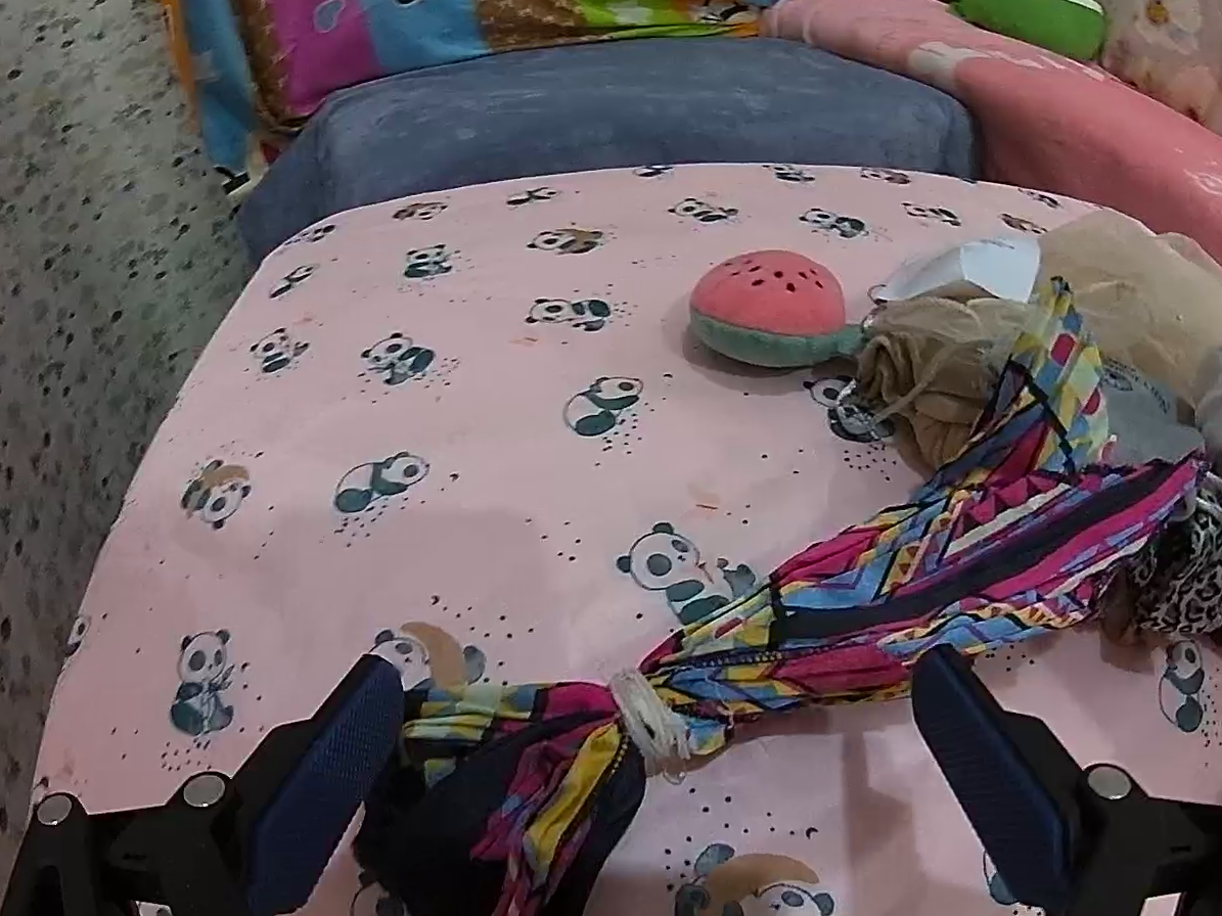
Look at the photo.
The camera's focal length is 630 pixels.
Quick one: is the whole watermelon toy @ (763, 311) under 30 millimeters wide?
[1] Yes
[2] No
2
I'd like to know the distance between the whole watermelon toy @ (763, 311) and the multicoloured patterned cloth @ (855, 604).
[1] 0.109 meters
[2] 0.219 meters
1
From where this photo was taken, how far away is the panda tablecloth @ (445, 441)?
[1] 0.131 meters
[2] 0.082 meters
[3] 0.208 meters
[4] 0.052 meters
3
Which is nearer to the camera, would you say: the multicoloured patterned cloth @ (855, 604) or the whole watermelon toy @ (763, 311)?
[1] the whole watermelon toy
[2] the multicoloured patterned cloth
2
